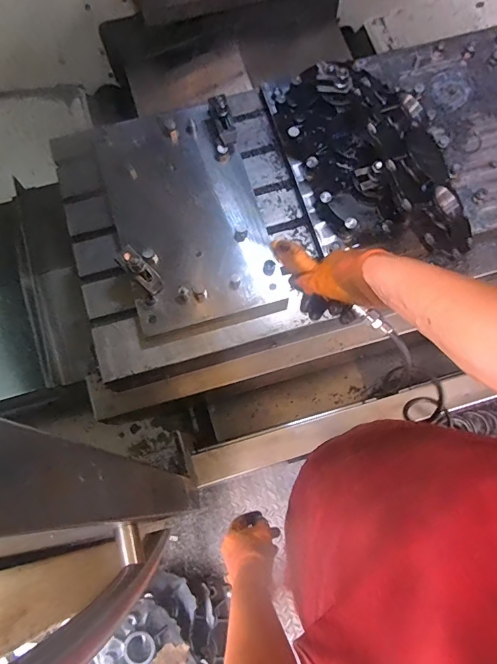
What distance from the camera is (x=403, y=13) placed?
1.90 meters

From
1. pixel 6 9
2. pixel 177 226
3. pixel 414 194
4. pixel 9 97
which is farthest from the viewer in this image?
pixel 9 97

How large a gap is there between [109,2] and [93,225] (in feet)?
3.50

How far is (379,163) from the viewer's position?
2.753 ft

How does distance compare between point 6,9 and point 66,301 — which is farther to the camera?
point 6,9

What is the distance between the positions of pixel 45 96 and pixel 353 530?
1951mm

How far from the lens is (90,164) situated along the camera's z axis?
0.98 metres

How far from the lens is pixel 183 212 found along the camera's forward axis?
937 mm

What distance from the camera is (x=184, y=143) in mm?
995

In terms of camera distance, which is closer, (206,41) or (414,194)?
(414,194)

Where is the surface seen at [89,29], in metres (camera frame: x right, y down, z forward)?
(-0.559, -1.046, 1.596)

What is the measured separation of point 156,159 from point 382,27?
1.49 metres

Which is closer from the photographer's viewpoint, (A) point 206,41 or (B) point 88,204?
(B) point 88,204

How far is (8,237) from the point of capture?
1.15m

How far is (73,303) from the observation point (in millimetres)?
1015

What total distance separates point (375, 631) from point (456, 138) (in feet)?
3.42

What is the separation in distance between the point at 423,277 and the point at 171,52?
4.978 feet

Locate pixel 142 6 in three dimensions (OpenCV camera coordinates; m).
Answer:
(-0.344, -1.042, 1.482)

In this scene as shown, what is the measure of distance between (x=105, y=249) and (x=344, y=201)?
51.2cm

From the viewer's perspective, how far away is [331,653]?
0.25m

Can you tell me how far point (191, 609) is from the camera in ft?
3.94

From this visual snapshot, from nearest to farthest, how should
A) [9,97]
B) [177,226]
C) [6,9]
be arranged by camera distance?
[177,226] < [6,9] < [9,97]

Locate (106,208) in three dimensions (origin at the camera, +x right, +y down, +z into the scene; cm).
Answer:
(-30.5, -25.9, 94.2)
